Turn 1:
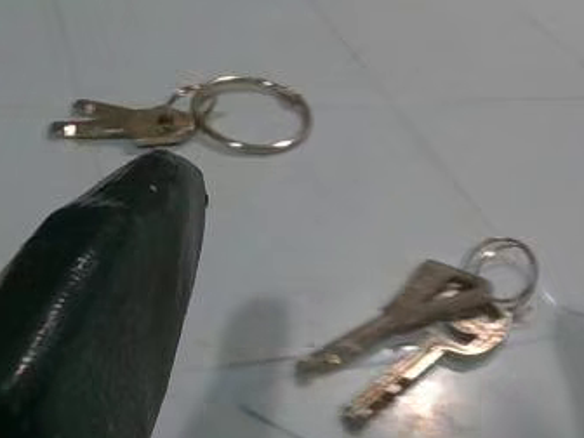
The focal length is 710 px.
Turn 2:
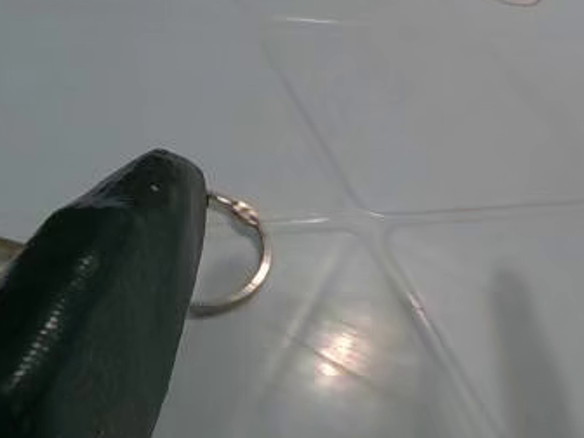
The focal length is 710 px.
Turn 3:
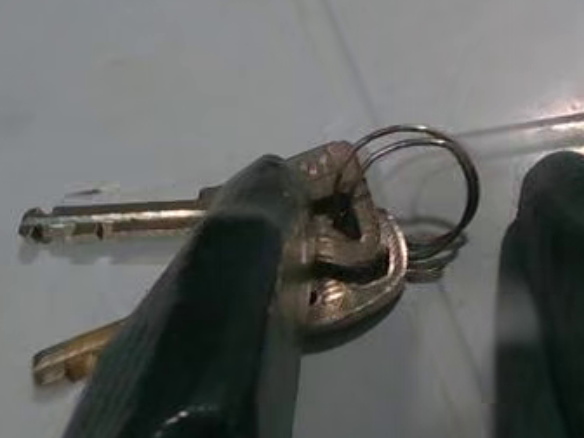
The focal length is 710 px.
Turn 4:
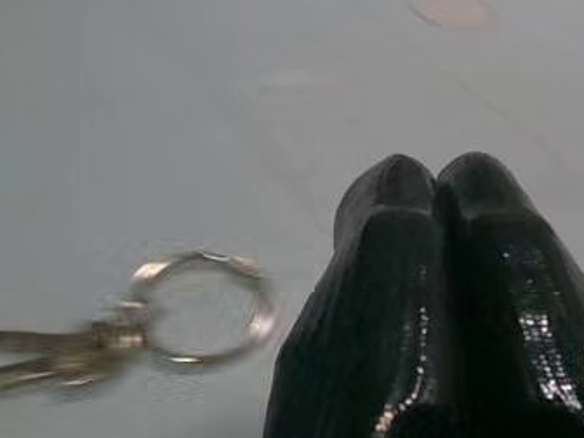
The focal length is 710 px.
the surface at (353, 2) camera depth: 0.389 meters.
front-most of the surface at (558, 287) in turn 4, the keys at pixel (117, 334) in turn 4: The surface at (558, 287) in turn 4.
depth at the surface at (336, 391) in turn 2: 0.181 meters.
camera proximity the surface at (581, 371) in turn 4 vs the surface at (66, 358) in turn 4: The surface at (581, 371) in turn 4.
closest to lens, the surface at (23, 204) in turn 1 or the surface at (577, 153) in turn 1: The surface at (23, 204) in turn 1.
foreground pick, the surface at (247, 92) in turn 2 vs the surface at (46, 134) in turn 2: The surface at (46, 134) in turn 2.
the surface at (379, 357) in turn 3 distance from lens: 0.098 meters.
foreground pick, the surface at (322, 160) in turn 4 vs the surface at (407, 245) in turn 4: The surface at (407, 245) in turn 4.
